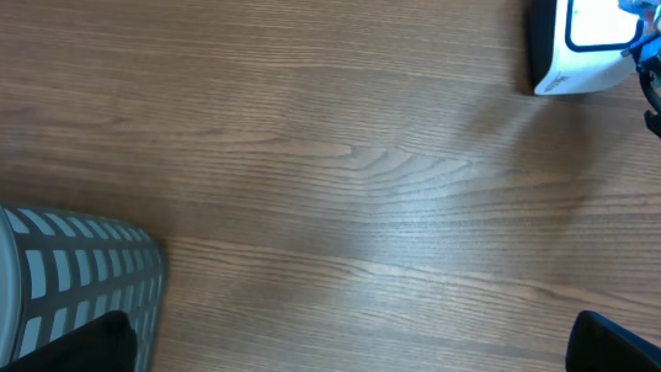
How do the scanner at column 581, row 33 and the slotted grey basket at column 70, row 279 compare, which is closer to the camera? The slotted grey basket
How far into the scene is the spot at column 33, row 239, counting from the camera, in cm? 22.1 centimetres
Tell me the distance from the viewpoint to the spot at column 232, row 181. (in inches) 17.6 inches
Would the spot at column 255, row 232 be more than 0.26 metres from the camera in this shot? Yep
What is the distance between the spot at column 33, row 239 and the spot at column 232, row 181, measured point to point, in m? 0.235 metres
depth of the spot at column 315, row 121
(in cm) 45.0 centimetres
